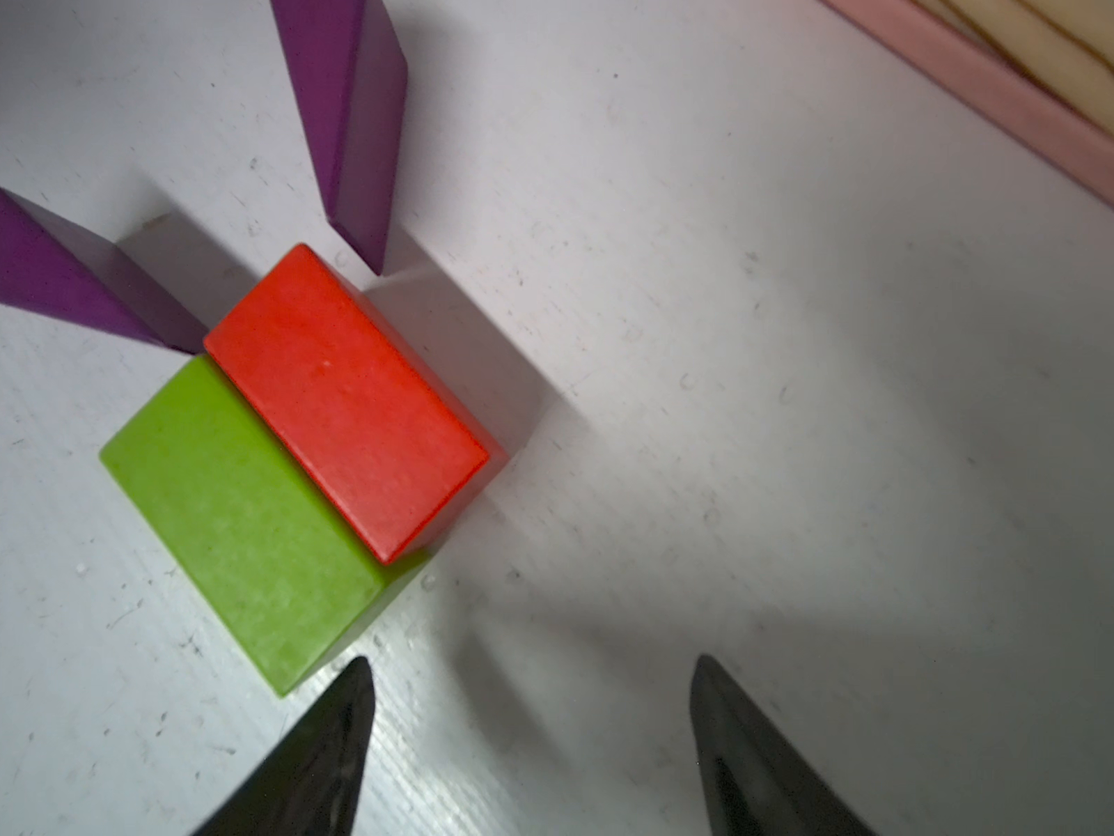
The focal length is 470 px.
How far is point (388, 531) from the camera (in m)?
0.091
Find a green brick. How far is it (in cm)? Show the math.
Position in the image: (274, 559)
Endpoints: (139, 411), (358, 631)
Apparent size = √((358 − 139)² + (631 − 411)²) = 310 px
Physical size ≈ 6.2 cm
Distance = focal length × physical size / apparent size = 470 × 6.2 / 310 = 9.4 cm
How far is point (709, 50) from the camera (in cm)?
12.9
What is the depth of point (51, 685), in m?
0.121
